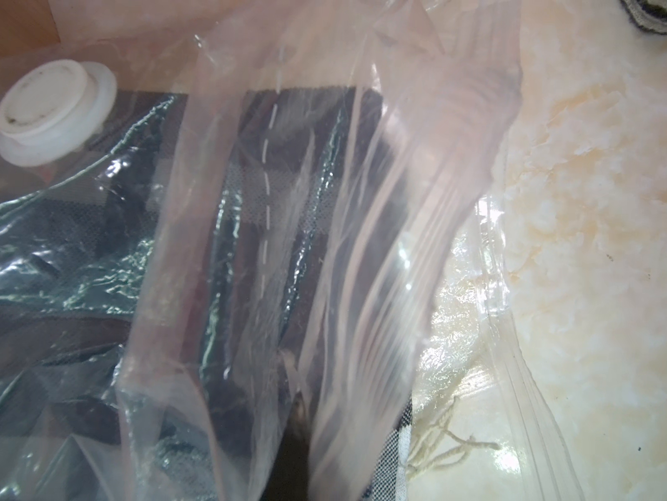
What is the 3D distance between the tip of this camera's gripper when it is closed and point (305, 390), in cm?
0.5

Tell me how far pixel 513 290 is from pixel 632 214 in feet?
0.410

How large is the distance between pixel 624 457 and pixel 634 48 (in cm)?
34.3

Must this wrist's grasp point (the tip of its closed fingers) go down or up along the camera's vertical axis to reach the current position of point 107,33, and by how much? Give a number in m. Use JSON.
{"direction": "up", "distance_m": 0.241}

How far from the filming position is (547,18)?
276mm

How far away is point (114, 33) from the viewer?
0.804 feet

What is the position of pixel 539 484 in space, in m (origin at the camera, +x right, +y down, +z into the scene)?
(0.173, 0.185, 0.253)

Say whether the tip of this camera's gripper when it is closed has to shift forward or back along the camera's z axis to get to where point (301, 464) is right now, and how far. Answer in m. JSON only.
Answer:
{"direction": "back", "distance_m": 0.031}

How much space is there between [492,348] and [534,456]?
3.56 inches

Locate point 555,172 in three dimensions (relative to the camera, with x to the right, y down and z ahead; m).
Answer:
(0.200, -0.067, 0.269)

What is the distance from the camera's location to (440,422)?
251 mm

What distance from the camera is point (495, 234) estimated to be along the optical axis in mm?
262

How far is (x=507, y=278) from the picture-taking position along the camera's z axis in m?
0.261

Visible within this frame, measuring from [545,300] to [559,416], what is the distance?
93 mm

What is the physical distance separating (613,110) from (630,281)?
0.146m

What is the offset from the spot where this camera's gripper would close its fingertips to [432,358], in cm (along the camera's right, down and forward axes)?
(9.2, 3.8, 15.7)

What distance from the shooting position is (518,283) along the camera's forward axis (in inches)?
10.30

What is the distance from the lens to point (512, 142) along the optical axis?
26.8 centimetres

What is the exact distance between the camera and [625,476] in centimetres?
25.9

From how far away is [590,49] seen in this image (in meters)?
0.277

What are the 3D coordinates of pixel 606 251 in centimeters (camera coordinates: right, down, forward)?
(24.1, 0.1, 26.7)

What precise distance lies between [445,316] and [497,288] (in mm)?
52
